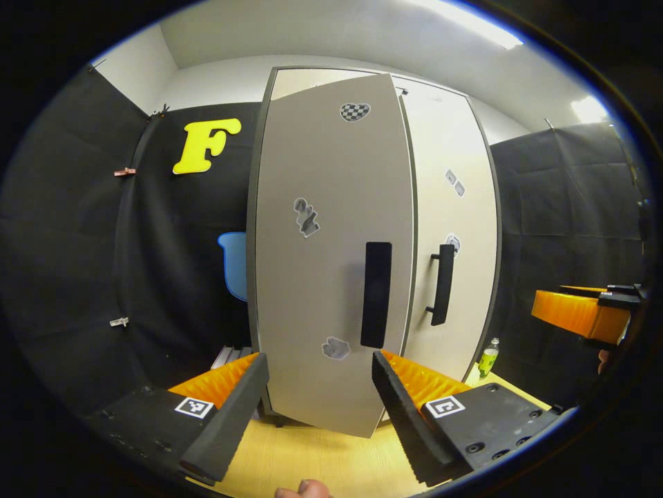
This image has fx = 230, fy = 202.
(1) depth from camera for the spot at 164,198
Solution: Looks like 72.0 cm.
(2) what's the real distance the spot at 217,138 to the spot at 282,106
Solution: That's roughly 65.4 cm.
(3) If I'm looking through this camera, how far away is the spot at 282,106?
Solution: Its depth is about 34.9 cm.
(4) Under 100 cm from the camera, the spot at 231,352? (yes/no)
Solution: Yes
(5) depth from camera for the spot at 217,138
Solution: It's about 78.9 cm away.
